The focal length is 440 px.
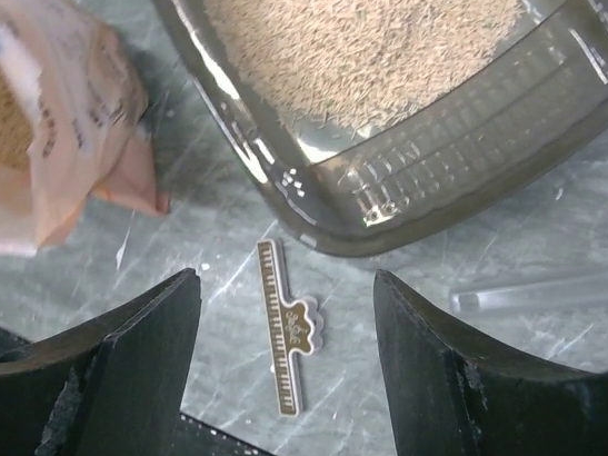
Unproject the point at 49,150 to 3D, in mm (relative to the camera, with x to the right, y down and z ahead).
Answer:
(-155, -47, 263)

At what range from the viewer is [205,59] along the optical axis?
0.291m

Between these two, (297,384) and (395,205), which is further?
(297,384)

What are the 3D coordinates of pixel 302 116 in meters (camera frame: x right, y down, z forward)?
(-0.001, -0.093, 0.364)

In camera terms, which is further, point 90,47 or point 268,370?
point 268,370

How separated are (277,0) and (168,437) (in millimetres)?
338

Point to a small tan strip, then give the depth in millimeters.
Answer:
(285,338), 361 millimeters

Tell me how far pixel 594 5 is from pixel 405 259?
20.2 cm

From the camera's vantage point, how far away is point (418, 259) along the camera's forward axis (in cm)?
34.8

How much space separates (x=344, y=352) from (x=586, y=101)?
245mm

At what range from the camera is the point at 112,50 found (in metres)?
0.350

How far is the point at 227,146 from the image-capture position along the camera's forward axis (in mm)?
384

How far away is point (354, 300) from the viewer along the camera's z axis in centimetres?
36.0

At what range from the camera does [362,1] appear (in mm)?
328

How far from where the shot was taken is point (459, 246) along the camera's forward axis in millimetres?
341

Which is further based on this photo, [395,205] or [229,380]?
[229,380]

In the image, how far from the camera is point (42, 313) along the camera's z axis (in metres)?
0.428

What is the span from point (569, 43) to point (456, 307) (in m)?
0.195
